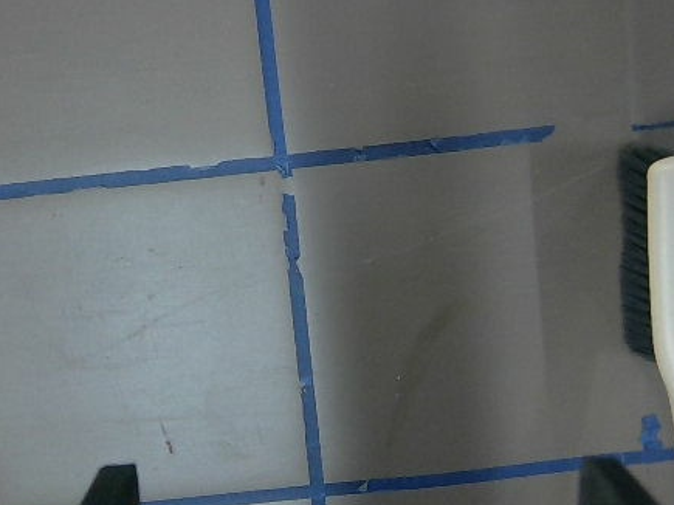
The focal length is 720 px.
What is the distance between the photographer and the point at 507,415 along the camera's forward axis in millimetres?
525

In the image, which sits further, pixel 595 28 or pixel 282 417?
pixel 282 417

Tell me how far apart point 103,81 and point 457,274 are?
0.28 metres

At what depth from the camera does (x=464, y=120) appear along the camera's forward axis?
1.596 feet

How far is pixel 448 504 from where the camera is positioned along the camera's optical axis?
0.54 meters

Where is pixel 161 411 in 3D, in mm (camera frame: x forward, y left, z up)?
(511, 125, -113)

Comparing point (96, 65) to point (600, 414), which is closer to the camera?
point (96, 65)

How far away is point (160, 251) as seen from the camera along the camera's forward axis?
0.49m

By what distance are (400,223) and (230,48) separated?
0.541 feet

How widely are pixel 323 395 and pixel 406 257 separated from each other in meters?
0.12

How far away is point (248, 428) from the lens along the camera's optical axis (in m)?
0.52

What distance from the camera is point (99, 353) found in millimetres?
502

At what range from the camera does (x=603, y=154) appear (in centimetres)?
49.5

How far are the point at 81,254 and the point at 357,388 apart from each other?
0.21 metres

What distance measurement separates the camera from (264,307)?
502 millimetres

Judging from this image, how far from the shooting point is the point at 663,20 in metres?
0.48

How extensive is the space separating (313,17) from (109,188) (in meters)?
0.18

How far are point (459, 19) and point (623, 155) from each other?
0.14 m

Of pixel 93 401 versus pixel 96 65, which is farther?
pixel 93 401

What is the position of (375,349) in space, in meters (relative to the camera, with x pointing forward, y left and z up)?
(0.512, -0.027, -0.068)

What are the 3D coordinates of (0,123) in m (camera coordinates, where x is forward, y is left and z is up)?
(0.470, 0.226, 0.087)
